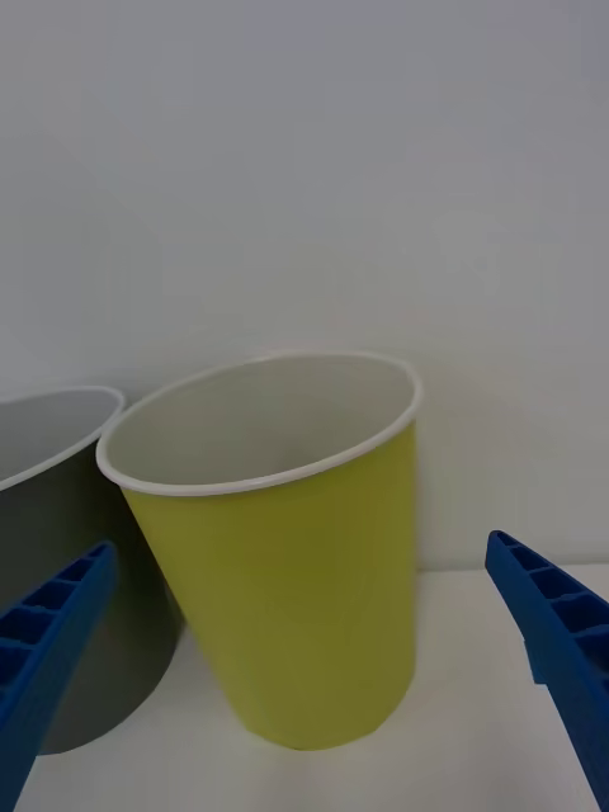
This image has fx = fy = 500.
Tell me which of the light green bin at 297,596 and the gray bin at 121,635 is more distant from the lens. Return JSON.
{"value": "gray bin"}
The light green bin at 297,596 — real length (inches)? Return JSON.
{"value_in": 10.7}
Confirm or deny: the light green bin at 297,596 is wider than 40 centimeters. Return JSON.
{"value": false}
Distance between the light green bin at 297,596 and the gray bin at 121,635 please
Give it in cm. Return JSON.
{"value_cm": 17.4}
